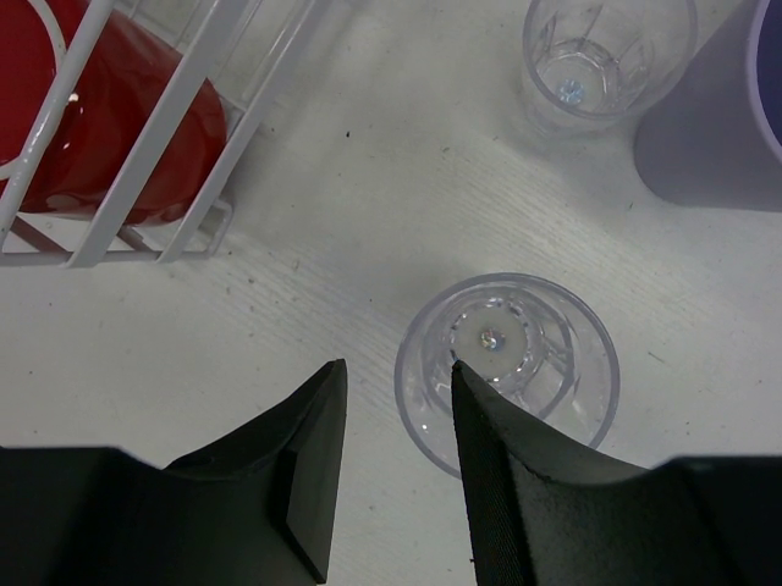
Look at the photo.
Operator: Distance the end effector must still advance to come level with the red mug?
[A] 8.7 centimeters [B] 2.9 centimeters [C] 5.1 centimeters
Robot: [A]
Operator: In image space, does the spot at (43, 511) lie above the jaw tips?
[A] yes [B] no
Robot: [B]
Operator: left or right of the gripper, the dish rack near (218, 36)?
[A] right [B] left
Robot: [B]
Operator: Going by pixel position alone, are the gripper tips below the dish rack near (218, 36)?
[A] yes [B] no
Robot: [A]
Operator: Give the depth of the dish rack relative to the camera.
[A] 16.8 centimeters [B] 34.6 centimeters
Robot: [A]
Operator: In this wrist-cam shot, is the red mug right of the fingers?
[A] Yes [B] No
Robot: [B]
